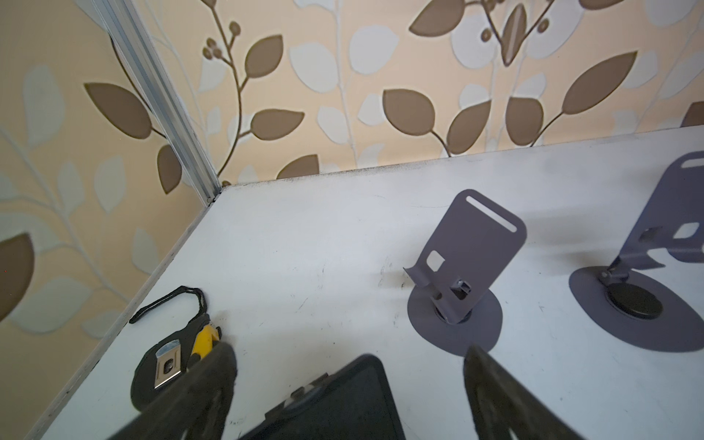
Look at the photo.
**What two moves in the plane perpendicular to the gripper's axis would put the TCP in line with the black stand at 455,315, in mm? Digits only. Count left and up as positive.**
(-80, -54)

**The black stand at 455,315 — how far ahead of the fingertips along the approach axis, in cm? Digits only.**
7.2

